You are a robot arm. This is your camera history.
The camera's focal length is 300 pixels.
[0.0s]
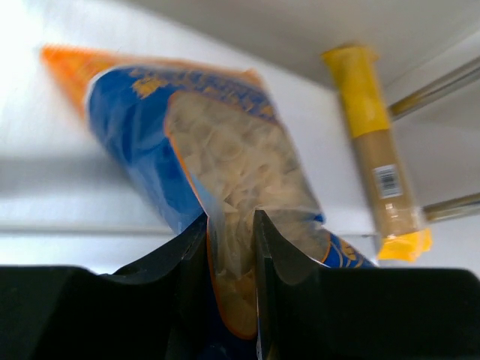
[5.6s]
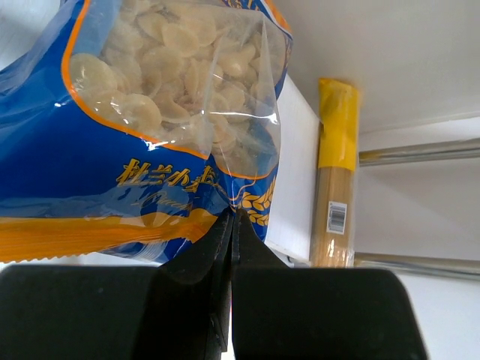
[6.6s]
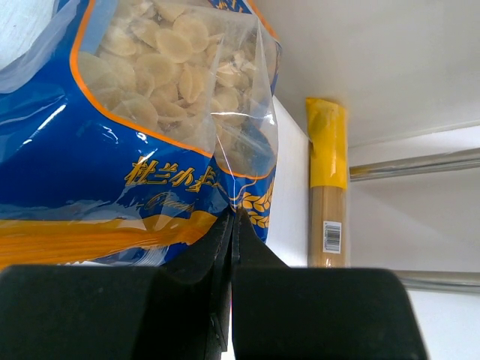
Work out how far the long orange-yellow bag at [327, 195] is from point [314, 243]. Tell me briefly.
roughly 6.4 centimetres
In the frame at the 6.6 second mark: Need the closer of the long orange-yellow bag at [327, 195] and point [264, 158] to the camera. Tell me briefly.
That's point [264, 158].
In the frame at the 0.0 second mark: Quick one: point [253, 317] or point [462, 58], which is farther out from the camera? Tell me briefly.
I'd go with point [462, 58].
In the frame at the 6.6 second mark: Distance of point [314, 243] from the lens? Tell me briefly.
Approximately 36.7 centimetres.
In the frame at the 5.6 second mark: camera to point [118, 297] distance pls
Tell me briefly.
Depth: 3.2 centimetres.
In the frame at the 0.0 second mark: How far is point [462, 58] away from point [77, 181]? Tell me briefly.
~49.9 centimetres
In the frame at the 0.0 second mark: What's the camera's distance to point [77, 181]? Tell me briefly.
Its depth is about 18.7 centimetres.
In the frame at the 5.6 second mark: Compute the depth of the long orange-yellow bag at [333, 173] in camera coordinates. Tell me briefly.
I'd say 38.1 centimetres.
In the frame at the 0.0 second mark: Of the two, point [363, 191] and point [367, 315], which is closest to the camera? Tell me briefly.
Point [367, 315] is closer to the camera.
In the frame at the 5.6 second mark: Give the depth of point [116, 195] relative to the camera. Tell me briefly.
It's about 11.2 centimetres away.
